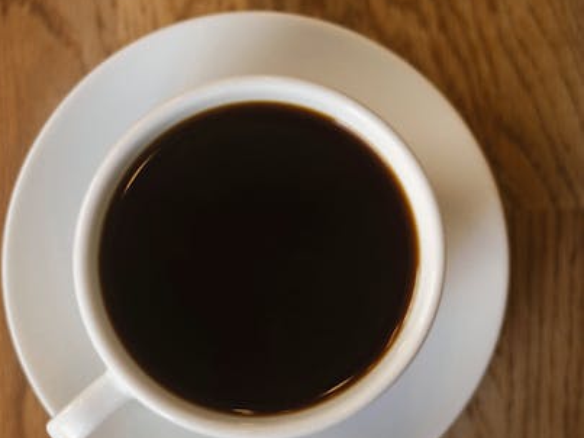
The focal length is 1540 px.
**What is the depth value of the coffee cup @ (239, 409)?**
43.5 centimeters.

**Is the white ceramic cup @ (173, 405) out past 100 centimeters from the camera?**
No.

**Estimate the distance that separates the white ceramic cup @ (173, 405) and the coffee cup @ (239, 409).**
3.1 centimeters.

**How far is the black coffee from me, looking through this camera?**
44.3 centimeters.

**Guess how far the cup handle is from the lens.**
40.2 centimeters.

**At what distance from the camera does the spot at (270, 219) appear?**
44.4 centimeters.

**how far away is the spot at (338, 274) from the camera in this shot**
44.3 centimeters.

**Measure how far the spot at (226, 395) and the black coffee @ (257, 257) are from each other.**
4.0 centimeters.

